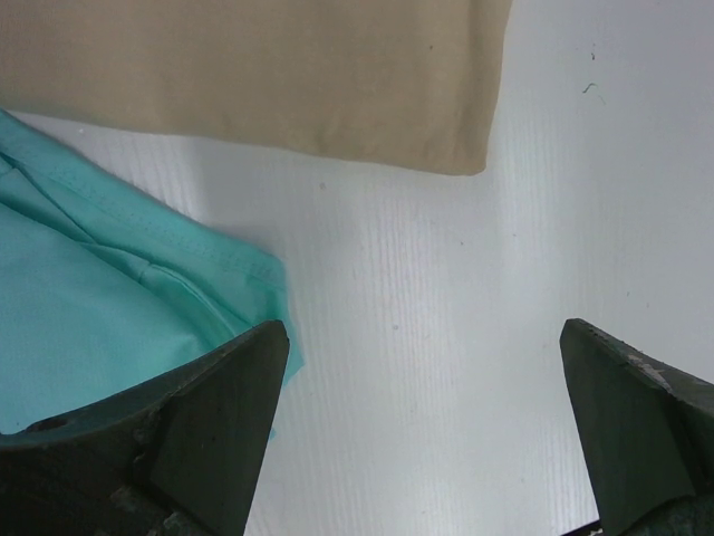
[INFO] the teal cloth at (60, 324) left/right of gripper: left
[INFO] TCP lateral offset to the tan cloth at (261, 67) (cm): left by 6.9
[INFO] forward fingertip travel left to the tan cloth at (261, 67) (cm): 11.7
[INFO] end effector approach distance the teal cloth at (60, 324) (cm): 2.6
